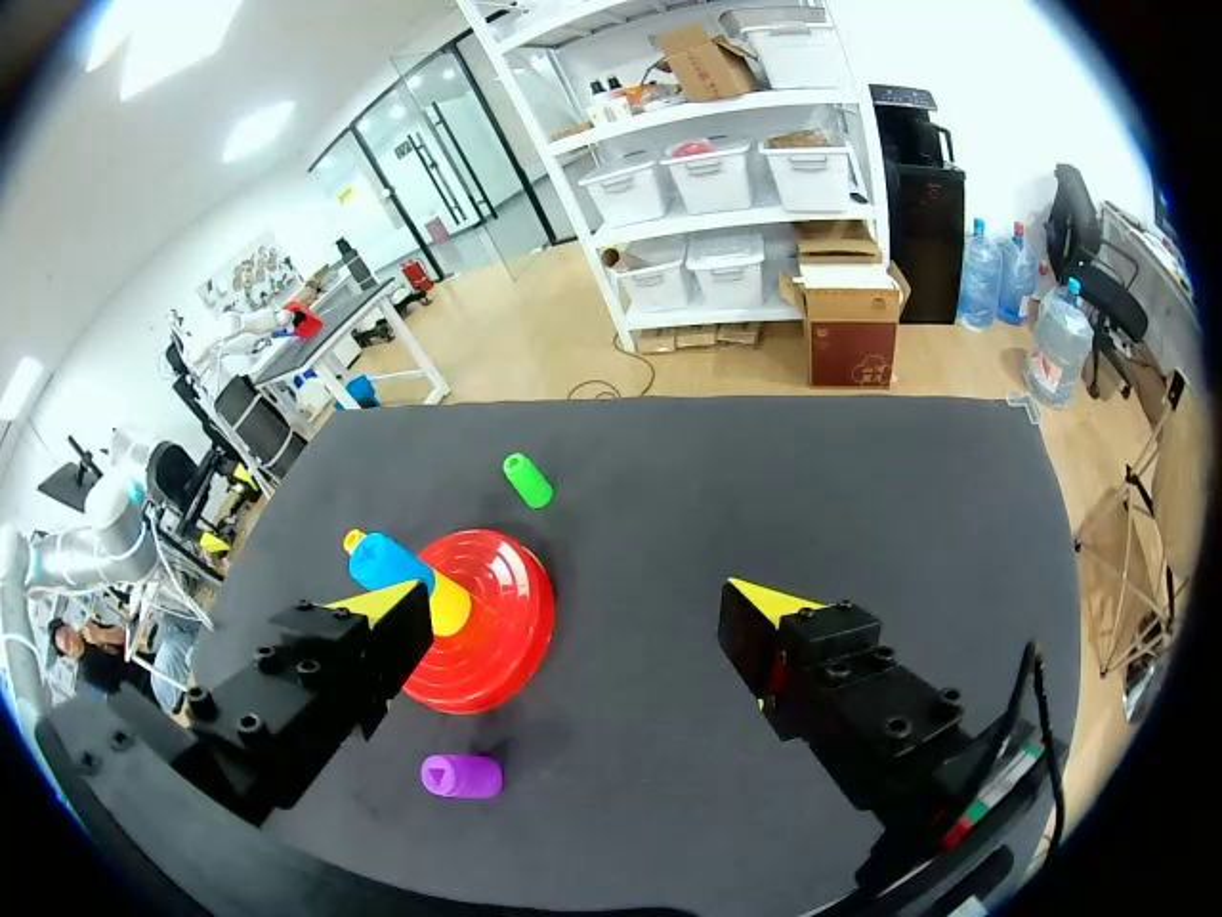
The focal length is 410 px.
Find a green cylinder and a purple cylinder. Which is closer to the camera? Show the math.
Green cylinder: at (526, 478), depth ~ 36.4 cm
Purple cylinder: at (463, 772), depth ~ 19.0 cm
Comparison: 19.0 < 36.4
Closer to the camera: purple cylinder
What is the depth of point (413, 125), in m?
3.069
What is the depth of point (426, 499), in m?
0.456
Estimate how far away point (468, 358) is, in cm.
249.9
